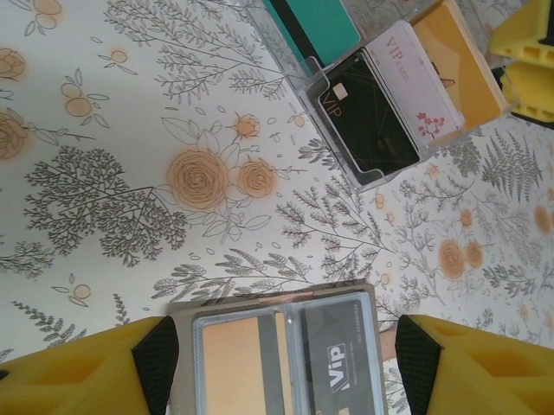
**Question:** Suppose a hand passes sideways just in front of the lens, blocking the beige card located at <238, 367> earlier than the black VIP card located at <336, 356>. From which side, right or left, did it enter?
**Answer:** left

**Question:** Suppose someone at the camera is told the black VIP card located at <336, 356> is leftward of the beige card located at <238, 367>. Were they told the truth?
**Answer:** no

